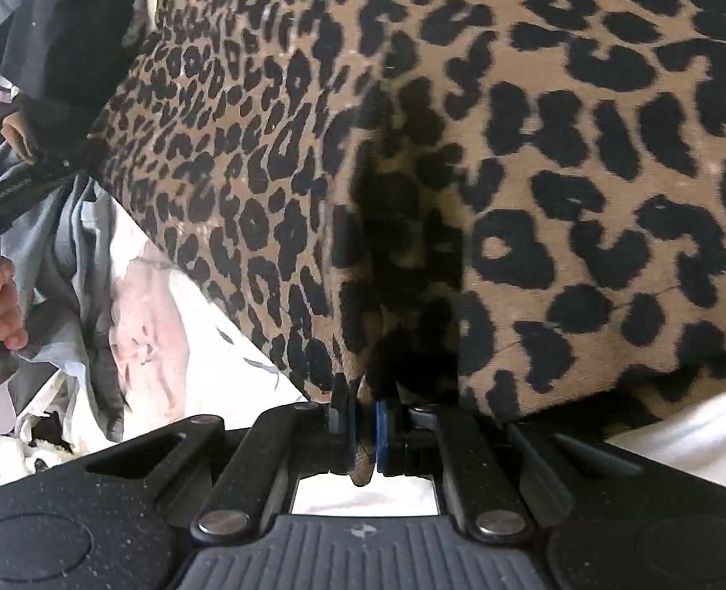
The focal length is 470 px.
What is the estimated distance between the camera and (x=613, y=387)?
0.10m

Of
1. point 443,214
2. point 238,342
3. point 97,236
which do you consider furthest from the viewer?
point 97,236

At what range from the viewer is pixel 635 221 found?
0.10m

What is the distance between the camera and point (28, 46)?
1.096 feet

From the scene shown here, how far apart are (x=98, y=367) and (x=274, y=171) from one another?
401mm

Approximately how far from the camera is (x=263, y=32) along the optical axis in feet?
0.67

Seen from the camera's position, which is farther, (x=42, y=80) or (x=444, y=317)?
(x=42, y=80)

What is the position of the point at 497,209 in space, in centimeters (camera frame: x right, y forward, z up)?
(3.6, 12.2, 2.3)

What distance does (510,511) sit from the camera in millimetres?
60

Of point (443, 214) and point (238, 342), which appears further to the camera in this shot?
point (238, 342)

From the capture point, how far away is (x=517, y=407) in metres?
0.11

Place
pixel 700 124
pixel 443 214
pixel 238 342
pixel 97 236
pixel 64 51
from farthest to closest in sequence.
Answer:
pixel 97 236 > pixel 64 51 > pixel 238 342 > pixel 443 214 > pixel 700 124

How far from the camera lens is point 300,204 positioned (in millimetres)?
183

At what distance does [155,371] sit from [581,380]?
366mm

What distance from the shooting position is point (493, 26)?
114mm

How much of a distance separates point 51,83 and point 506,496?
46.1 cm

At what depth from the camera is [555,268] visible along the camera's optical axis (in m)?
0.11

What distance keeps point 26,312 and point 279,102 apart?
1.423ft

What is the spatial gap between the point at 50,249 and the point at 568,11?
0.55 metres

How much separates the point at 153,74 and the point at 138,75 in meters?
0.03

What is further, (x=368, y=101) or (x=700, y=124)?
(x=368, y=101)

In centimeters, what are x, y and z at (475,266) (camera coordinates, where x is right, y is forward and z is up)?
(3.0, 12.5, 0.8)

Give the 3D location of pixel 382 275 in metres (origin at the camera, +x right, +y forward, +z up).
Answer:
(0.006, 0.144, 0.006)
